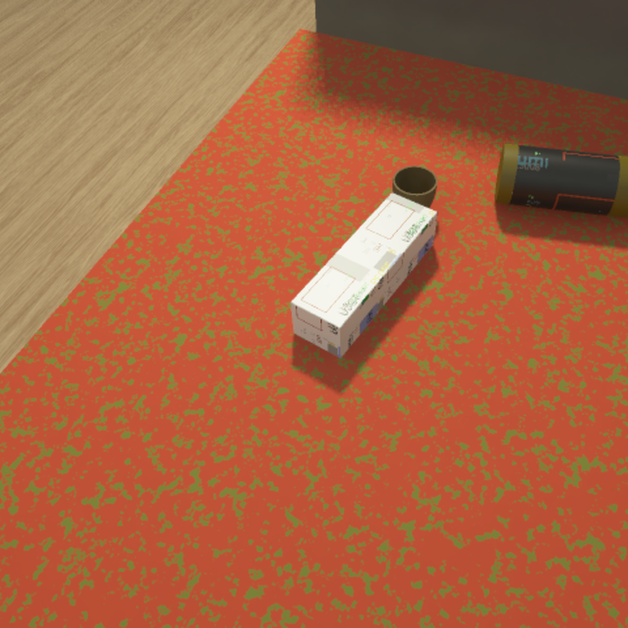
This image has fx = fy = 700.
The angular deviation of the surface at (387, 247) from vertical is 90°.
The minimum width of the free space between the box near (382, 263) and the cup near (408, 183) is 11 millimetres.
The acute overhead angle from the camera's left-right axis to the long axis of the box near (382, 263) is 55°.
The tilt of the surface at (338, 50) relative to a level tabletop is 0°.
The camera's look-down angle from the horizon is 51°.
